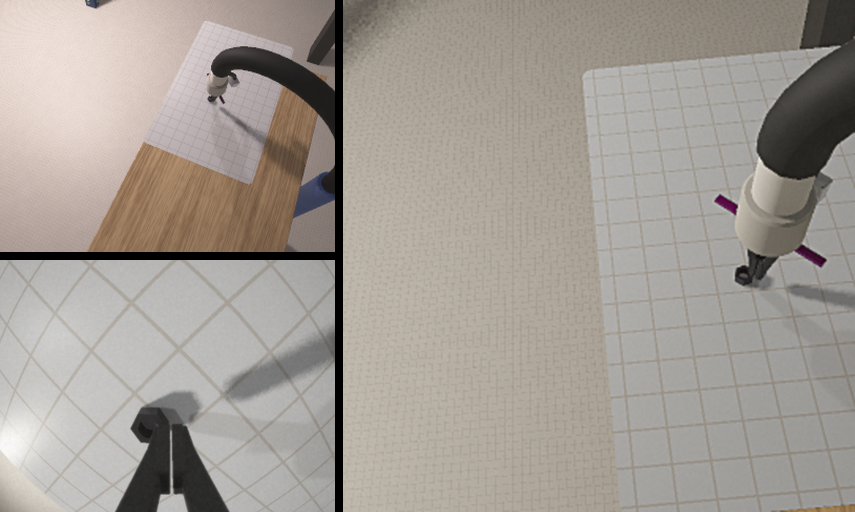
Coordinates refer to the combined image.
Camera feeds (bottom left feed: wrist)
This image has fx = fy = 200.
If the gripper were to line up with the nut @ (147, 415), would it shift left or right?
Left.
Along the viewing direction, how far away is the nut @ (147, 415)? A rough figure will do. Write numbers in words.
Four inches.
